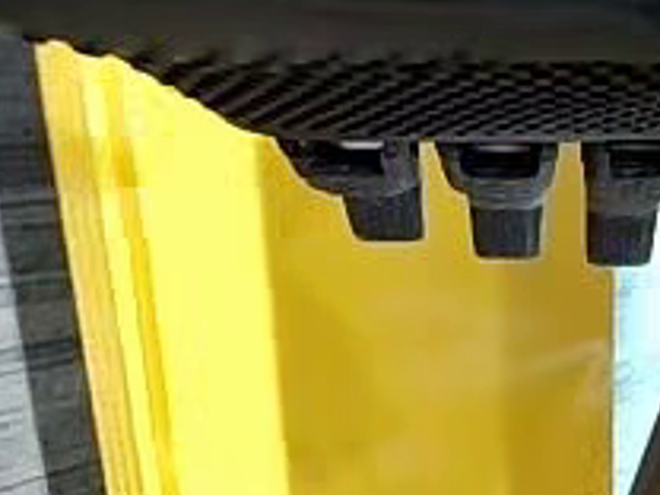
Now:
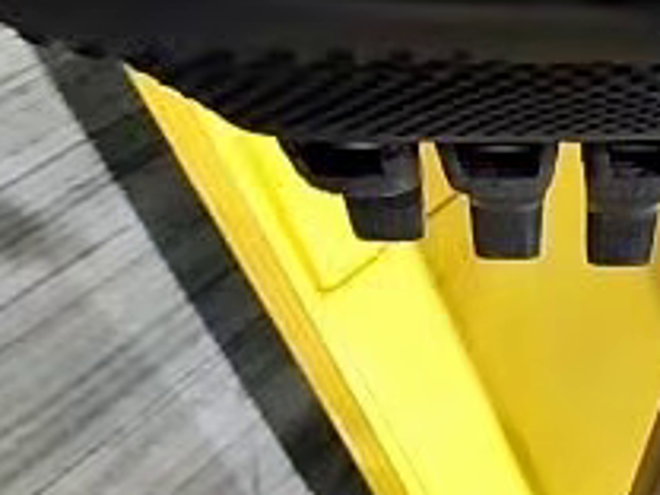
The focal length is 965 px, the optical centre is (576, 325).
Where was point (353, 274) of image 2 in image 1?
out of view
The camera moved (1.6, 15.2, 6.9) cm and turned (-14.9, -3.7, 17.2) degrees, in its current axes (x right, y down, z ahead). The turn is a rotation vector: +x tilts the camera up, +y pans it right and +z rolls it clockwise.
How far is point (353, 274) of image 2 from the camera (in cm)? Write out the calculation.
In image 1: out of view, so can't triangulate
Depth ≈ 65.9 cm
